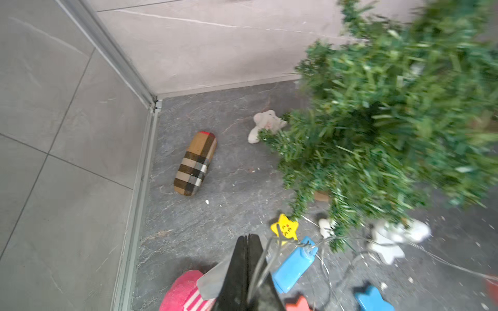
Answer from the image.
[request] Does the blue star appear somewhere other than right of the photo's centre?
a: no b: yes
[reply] a
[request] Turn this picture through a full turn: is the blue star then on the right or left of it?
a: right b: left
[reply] a
